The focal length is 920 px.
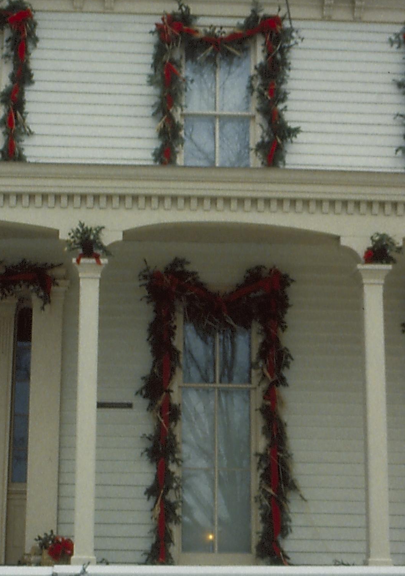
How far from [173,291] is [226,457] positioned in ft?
5.68

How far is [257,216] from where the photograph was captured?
8272 millimetres

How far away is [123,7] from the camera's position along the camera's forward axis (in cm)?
970

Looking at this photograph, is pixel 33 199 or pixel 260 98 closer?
pixel 33 199

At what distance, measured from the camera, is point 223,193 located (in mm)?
8203

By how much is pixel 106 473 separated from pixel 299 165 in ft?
12.0

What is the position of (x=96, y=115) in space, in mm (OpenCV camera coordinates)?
(-1068, -1724, 9427)

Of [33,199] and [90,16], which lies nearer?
[33,199]

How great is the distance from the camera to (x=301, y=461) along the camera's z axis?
9.02 meters

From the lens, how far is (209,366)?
30.7 feet

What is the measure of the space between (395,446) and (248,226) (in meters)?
2.70

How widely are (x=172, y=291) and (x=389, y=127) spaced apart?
2.82 meters

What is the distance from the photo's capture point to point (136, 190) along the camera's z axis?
809 cm

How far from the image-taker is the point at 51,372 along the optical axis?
29.4 feet

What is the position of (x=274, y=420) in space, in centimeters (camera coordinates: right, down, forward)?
(70, 130, 900)

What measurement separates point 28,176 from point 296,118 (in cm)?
301

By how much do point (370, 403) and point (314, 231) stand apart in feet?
5.26

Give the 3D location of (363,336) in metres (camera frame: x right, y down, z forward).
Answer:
(1.46, 0.45, 8.47)

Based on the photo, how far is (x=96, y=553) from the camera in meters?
8.66

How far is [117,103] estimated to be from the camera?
948cm
